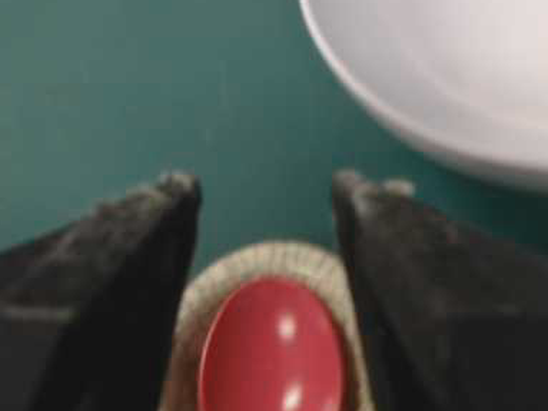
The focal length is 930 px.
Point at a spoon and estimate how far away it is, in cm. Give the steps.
Location: (272, 363)
Opposite edges: (199, 374), (344, 374)
Span in pixels = 344 − 199 = 145 px
Physical span ≈ 3.9 cm
Distance = focal length × physical span ÷ span in pixels = 930 × 3.9 ÷ 145 = 25.0 cm
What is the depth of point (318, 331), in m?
0.244
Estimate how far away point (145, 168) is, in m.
0.319
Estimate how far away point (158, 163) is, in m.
0.318
